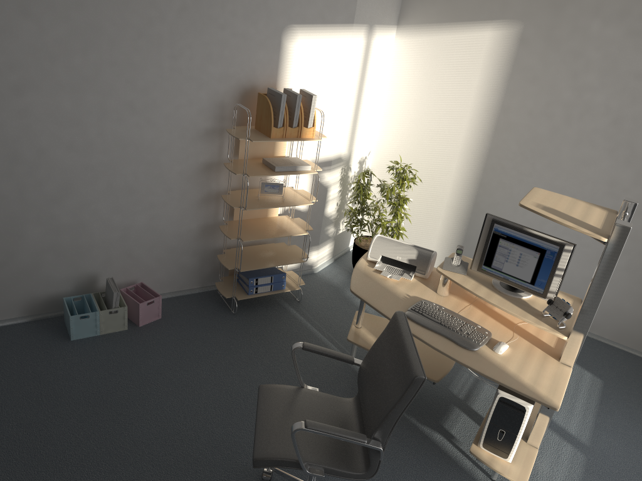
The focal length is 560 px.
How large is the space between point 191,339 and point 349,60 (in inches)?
95.2

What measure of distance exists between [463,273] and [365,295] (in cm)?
63

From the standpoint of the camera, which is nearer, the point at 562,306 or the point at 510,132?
the point at 562,306

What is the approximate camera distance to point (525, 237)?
317 centimetres

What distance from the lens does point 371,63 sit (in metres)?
4.66

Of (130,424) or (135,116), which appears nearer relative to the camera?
(130,424)

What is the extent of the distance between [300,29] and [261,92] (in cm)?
53

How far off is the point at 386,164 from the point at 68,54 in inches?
115

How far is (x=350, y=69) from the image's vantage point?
14.4ft

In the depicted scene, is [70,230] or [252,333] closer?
[70,230]

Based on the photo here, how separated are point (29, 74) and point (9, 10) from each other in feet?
1.15

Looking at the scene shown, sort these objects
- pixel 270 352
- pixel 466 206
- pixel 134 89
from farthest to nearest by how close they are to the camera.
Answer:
pixel 466 206
pixel 270 352
pixel 134 89

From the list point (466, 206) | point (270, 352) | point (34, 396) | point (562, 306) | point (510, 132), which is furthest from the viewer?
point (466, 206)

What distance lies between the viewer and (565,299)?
3344 millimetres

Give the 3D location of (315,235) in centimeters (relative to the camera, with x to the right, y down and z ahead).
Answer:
(-5, -4, 491)

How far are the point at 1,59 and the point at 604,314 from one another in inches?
186

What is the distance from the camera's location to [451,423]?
139 inches

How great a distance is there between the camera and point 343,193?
505 cm

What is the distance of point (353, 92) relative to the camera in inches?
180

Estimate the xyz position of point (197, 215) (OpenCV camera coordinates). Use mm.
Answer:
(-932, -192, 4206)

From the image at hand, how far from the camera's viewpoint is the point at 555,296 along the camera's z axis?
3.16 meters

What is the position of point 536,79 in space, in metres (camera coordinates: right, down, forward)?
(1.70, -1.27, 4.38)

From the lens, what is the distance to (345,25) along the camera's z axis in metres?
4.16
